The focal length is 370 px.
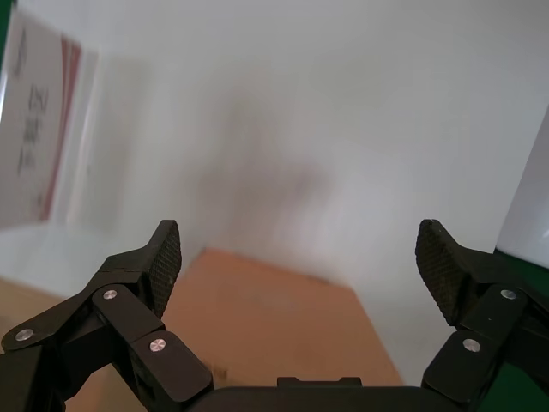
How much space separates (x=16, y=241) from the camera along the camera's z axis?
41.7 centimetres

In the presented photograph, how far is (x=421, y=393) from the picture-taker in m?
0.072

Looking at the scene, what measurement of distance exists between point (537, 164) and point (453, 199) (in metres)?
0.619

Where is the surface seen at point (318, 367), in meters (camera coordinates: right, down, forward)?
(0.028, 0.102, 0.233)

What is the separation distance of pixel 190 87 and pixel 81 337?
361 millimetres

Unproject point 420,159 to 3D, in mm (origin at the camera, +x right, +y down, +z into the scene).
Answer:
(173, -55, 446)

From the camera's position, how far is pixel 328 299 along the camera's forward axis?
0.384 metres

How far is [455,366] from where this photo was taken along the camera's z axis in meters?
0.079

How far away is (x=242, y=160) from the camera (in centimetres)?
42.8

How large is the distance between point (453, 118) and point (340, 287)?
0.241 m

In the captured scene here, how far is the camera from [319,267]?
1.475ft

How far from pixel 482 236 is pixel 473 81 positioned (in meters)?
0.186

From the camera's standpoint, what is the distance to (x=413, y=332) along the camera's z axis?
0.467 m

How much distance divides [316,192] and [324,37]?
6.88 inches

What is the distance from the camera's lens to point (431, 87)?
17.24 inches

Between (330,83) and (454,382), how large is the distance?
39.4cm

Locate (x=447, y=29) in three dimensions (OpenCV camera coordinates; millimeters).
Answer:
(199, -203, 432)

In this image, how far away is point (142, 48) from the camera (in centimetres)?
40.4
